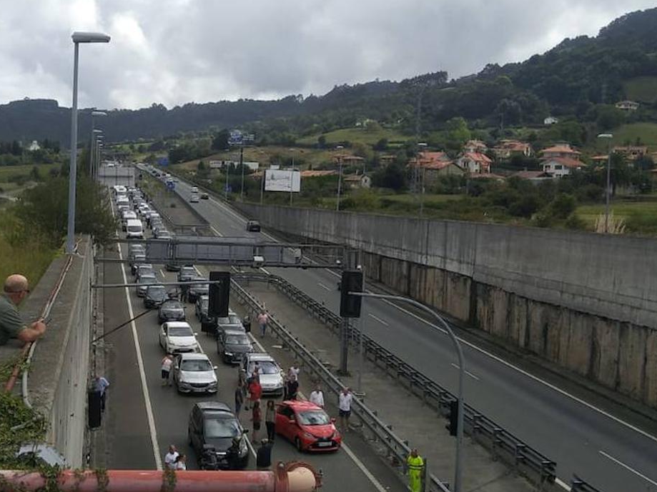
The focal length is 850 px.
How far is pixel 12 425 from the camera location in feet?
19.9

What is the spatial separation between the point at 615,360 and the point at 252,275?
19.2m

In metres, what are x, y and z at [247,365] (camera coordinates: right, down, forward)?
(-2.87, 4.22, 29.93)

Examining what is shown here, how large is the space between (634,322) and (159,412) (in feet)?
56.3

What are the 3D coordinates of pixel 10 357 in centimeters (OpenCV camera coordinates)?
(-306, 107, 816)

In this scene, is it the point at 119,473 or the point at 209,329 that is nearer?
the point at 119,473

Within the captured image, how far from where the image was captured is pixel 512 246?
4050 centimetres

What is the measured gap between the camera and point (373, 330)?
143 ft

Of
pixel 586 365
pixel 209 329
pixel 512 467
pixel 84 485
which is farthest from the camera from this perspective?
pixel 209 329

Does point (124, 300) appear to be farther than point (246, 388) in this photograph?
Yes

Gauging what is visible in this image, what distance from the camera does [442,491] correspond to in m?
17.7

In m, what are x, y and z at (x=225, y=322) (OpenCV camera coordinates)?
(-4.71, 3.50, 38.95)

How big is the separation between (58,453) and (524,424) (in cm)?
2291

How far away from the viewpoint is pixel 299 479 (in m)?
5.53

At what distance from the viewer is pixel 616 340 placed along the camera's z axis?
31.6 meters

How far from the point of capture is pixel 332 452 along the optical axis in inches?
891

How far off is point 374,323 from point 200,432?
25173 millimetres

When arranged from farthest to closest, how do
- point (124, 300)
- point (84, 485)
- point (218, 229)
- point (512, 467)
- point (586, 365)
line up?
point (218, 229), point (124, 300), point (586, 365), point (512, 467), point (84, 485)

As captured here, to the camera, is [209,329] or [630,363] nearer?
[630,363]

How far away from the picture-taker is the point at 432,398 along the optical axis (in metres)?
29.1

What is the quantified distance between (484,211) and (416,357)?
3473 cm

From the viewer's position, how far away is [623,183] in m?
78.8

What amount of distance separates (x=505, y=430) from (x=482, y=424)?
0.92m
